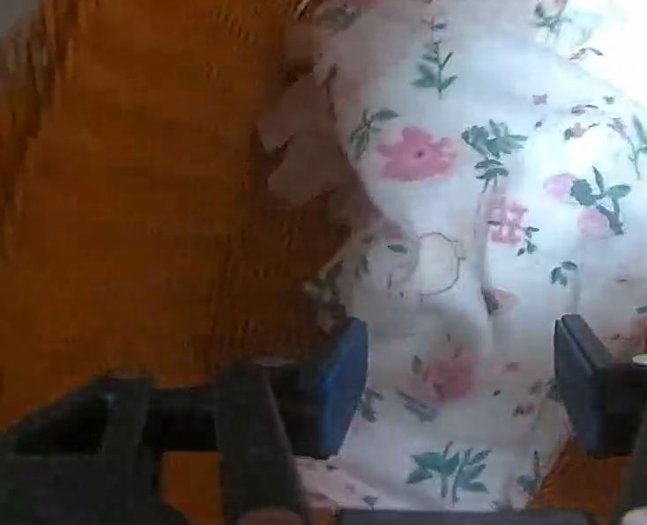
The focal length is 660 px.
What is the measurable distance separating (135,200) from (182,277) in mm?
62

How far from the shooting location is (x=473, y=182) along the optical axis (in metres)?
0.291

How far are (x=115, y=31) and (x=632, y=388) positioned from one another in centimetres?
17.6

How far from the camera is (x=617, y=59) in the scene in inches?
10.60

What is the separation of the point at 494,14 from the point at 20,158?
227mm

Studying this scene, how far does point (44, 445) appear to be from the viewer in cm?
7.8

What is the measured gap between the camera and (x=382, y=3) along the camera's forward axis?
11.83 inches

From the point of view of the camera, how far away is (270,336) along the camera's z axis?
332 millimetres

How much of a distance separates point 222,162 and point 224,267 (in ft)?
0.193

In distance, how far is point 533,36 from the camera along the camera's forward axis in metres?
0.285

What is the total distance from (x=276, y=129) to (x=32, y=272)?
152mm

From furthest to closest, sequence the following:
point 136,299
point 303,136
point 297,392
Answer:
point 303,136
point 136,299
point 297,392

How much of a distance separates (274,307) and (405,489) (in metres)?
0.110

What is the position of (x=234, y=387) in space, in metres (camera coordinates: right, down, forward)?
(-0.013, 0.018, 0.093)

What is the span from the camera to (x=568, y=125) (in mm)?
272

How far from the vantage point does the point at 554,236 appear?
0.270m

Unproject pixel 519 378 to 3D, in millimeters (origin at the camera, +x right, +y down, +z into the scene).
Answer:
(83, 51, 272)

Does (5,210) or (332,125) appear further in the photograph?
(332,125)

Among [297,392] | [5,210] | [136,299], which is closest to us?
[297,392]

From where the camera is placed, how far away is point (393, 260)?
300mm

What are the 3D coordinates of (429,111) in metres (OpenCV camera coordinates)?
(0.049, -0.071, 0.301)

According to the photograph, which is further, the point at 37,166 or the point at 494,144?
the point at 494,144
